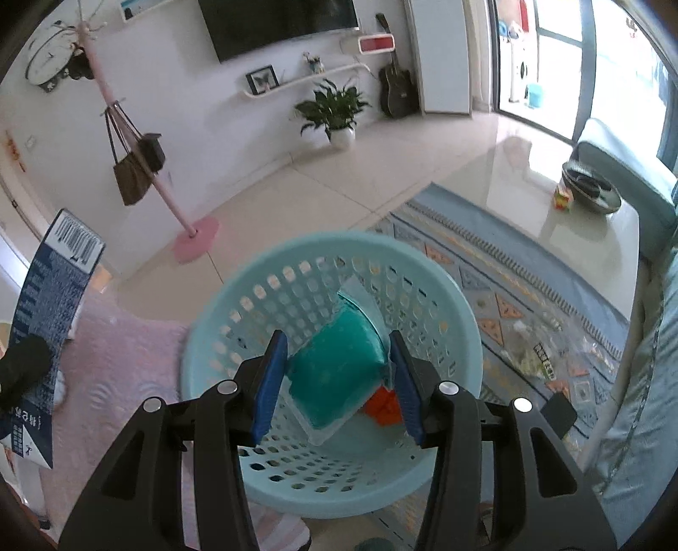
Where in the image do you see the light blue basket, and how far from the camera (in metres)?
[237, 305], 0.273 metres

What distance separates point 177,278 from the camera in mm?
1286

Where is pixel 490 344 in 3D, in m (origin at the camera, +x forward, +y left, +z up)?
(0.404, -0.276, -0.124)

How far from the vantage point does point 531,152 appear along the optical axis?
2.449 ft

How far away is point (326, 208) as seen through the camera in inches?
53.34

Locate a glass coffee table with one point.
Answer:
[551,221]

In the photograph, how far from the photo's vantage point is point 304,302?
0.336 meters

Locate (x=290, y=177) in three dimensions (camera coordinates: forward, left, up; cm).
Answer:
(162.0, 31.9, 64.5)

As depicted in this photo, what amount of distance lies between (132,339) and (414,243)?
56.2 centimetres

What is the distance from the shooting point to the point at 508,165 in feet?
2.327

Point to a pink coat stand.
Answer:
[161, 186]

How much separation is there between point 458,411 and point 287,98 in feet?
6.226

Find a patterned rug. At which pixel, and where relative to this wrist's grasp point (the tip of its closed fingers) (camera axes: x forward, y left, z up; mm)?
[509, 305], offset (308, -338, -23)

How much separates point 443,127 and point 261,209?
5.103 feet

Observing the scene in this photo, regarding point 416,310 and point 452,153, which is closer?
point 416,310

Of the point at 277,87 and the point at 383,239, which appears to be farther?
the point at 277,87

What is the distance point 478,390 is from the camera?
15.3cm

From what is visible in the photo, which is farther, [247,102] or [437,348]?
[247,102]

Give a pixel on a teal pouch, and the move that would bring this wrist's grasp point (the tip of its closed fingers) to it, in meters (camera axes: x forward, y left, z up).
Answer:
(335, 382), offset (-0.025, 0.002, -0.008)

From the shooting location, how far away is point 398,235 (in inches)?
23.99

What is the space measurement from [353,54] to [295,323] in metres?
2.061

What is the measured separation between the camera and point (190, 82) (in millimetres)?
1010
